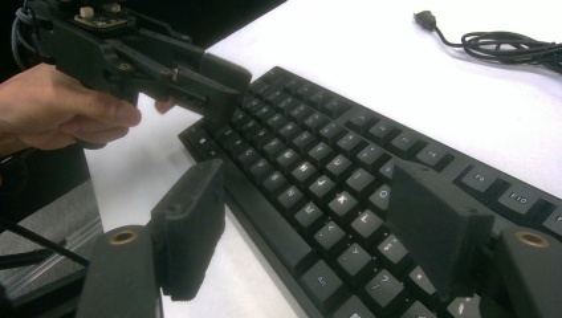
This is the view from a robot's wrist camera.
1. How much more distant than pixel (106, 58) is pixel (109, 228)? Report lengths in cm. A rough figure will do.
7 cm behind.
2. What's the depth to pixel (206, 253)? Report lengths in cm. A rough figure will do.
8 cm.
3. Which is closer: pixel (497, 264), pixel (404, 94)?
Looks like pixel (497, 264).
4. Order pixel (387, 269) and pixel (357, 90) by distance to the camera: which is closest?
That would be pixel (387, 269).
5. how far is it pixel (404, 94) to pixel (497, 264)
Report lengths in cm. A rough figure will do.
They're about 21 cm apart.
6. How far apart are pixel (357, 90) and pixel (106, 58) in real space, point to point? Report lengths in cm. A rough figure will do.
It comes to 20 cm.
